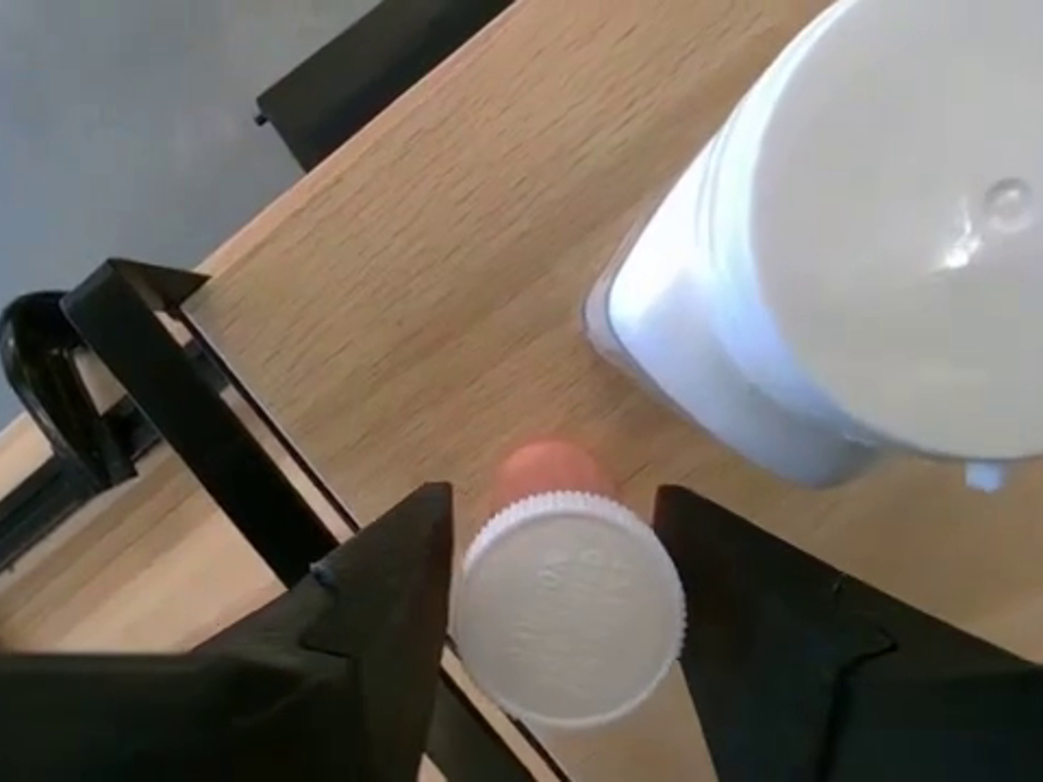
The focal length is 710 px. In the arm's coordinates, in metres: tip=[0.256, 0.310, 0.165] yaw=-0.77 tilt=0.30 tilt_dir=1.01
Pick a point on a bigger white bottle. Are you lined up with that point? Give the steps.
Bigger white bottle: at (933, 240)
Spot straight below the gripper: (567, 519)
Gap right in the image ≈ 0.026 m
Gap up in the image ≈ 0.034 m
Image right, in the arm's axes = (cos(yaw), sin(yaw)) = (cos(-0.77), sin(-0.77)) = (0.718, -0.696)
Image up, in the arm's axes = (-sin(yaw), cos(yaw)) = (0.696, 0.718)
Move = gap right * image right + gap up * image up = 0.026 * (0.718, -0.696) + 0.034 * (0.696, 0.718) = (0.042, 0.006) m
New position = tip + move = (0.256, 0.310) + (0.042, 0.006) = (0.298, 0.316) m
Distance to move = sqrt(0.042^2 + 0.006^2) = 0.042 m
Lined up (within 0.02 m)? 0.042 >= 0.02, so no
